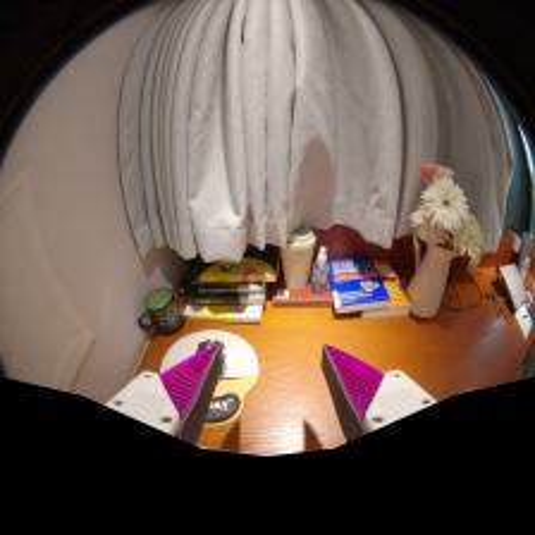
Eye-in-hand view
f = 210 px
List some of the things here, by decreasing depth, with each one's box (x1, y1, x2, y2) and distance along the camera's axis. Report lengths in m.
- red book: [272, 282, 332, 306], 0.563 m
- black and yellow book: [182, 246, 279, 289], 0.562 m
- blue book: [330, 253, 389, 313], 0.522 m
- beige travel cup: [282, 227, 315, 289], 0.511 m
- clear plastic bottle: [310, 246, 330, 294], 0.503 m
- dark green mug: [139, 289, 184, 334], 0.448 m
- white flower vase: [406, 244, 456, 318], 0.427 m

